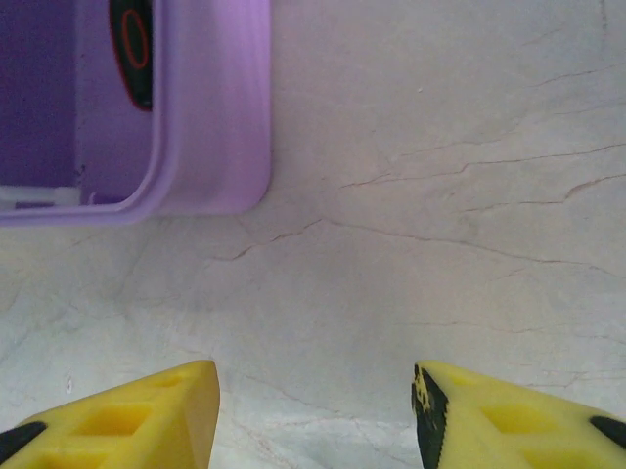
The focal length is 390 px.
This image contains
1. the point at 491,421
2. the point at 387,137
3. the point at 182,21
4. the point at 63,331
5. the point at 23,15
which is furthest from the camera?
the point at 63,331

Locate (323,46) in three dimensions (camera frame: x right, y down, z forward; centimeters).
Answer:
(0.7, -8.4, 16.9)

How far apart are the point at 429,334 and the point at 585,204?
0.230 ft

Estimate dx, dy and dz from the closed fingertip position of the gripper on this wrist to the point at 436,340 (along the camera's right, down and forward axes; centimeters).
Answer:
(4.8, 0.5, 5.5)

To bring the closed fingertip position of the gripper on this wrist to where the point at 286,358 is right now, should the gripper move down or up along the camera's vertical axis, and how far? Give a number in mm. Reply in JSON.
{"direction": "down", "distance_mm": 21}

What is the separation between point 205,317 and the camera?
196mm

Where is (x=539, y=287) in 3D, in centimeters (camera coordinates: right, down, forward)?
(8.1, 1.8, 13.3)

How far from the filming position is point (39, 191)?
15.0 centimetres

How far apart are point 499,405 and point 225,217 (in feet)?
0.490

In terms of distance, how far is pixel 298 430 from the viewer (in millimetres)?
173

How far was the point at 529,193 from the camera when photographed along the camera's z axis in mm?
135

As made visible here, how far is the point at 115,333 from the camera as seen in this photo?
8.85 inches

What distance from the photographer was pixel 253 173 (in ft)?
0.533

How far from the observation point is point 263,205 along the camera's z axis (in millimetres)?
182

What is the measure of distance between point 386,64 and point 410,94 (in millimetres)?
17

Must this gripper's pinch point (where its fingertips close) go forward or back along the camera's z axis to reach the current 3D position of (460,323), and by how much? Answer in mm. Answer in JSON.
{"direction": "forward", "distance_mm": 51}

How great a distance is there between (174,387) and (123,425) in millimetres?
11

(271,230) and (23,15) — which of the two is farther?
(23,15)

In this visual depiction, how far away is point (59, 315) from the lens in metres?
0.248

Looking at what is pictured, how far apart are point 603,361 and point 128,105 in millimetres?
249

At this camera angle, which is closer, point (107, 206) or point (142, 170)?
point (107, 206)

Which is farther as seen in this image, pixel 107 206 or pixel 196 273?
pixel 196 273

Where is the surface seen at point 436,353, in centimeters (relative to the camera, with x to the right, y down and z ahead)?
(5.0, 4.5, 14.8)

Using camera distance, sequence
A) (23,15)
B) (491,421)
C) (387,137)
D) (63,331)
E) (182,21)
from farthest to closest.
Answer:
(63,331) → (23,15) → (387,137) → (182,21) → (491,421)

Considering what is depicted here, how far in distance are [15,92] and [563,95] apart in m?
0.259

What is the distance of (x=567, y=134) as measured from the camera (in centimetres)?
13.0

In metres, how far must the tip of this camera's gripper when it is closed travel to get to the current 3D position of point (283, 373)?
0.090
